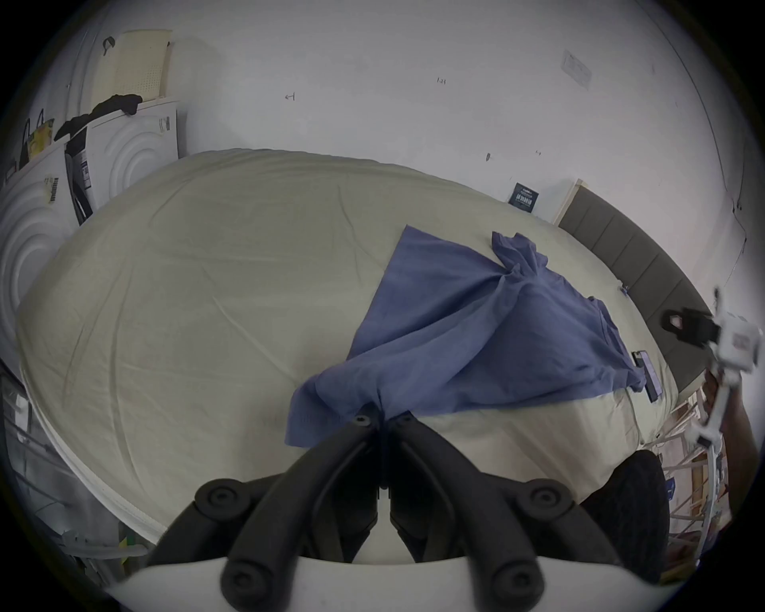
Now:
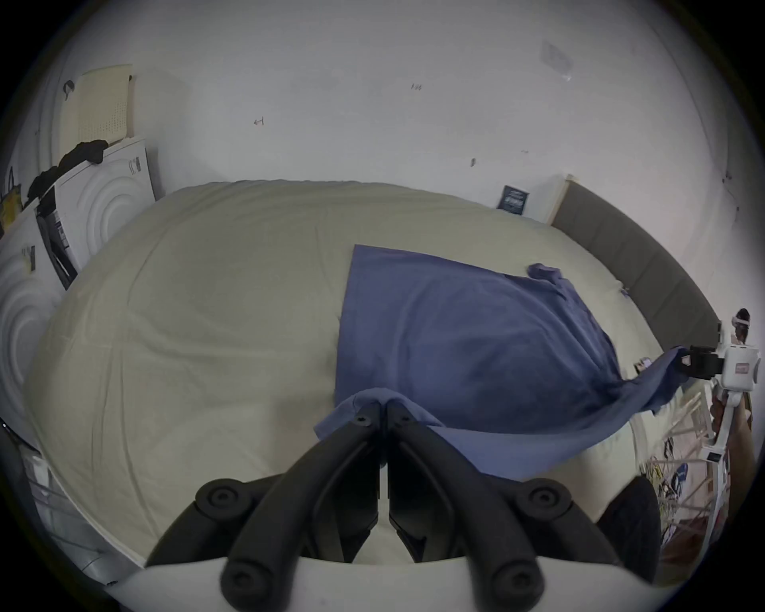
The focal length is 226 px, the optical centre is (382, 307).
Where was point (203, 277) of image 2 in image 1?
[226, 208]
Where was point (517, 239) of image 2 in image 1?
[524, 226]
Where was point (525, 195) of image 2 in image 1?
[535, 195]
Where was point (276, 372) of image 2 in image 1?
[290, 275]
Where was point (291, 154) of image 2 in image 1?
[316, 130]
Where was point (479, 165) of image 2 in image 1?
[493, 160]
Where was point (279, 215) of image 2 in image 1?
[302, 173]
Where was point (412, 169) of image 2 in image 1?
[429, 157]
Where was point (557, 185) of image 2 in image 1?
[567, 189]
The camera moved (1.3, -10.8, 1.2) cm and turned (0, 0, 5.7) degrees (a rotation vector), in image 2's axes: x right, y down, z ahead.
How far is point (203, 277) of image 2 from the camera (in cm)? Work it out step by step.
In image 1: (226, 208)
Lens distortion: too large to triangulate
Depth by eye ≈ 33.6 cm
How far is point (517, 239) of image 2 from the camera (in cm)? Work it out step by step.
In image 1: (524, 226)
Lens distortion: too large to triangulate
Depth by eye ≈ 68.2 cm
